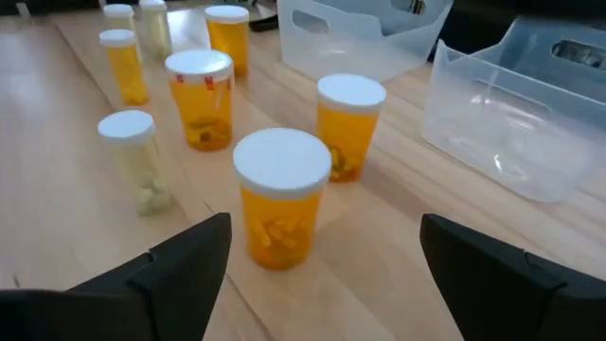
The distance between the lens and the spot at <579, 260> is 7.4 in.
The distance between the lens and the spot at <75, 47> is 15.3 in.
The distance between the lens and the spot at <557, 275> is 2.5 in.
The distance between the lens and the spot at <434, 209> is 8.4 in.
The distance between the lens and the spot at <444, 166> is 9.9 in.
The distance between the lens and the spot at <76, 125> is 10.3 in.
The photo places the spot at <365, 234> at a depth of 7.6 in.
